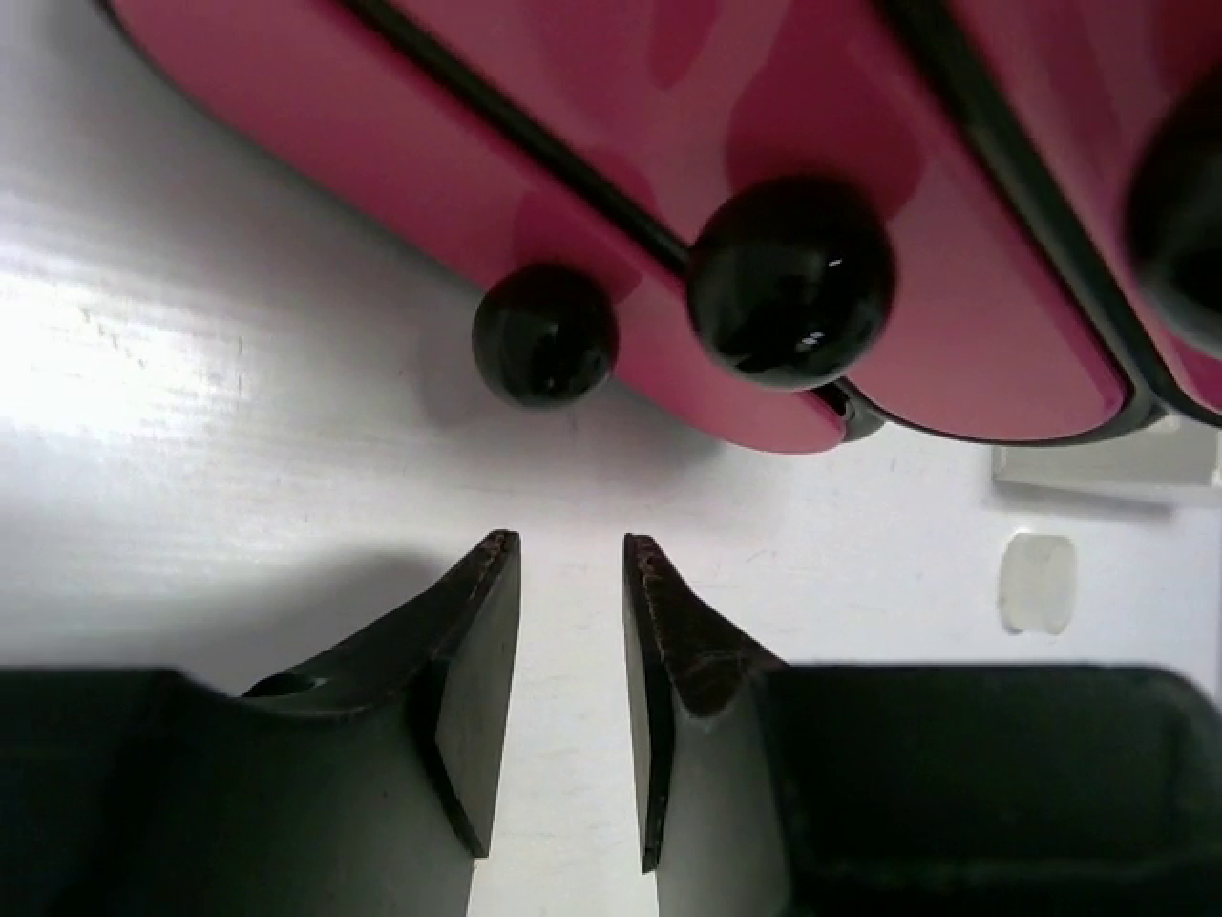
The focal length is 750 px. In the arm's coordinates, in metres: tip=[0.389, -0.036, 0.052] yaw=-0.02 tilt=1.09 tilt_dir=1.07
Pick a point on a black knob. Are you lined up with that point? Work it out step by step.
Black knob: pixel (791, 268)
Where the gripper would land if lowered vertically: (458, 537)
Offset right in the picture ≈ -0.010 m (measured parallel to the ground, though from here the point appears right of the landing spot)
Offset up in the picture ≈ 0.042 m
Picture right, in the arm's axes = (cos(yaw), sin(yaw)) = (cos(-0.02), sin(-0.02)) = (1.000, -0.020)
Picture up, in the arm's axes = (-sin(yaw), cos(yaw)) = (0.020, 1.000)
Move = offset right × picture right + offset up × picture up = -0.010 × (1.000, -0.020) + 0.042 × (0.020, 1.000) = (-0.009, 0.042) m
Goal = tip + move = (0.389, -0.036) + (-0.009, 0.042) = (0.380, 0.006) m
Length of the move = √((-0.009)² + 0.042²) = 0.043 m
Lined up (within 0.02 m)? 0.043 ≥ 0.02, so no
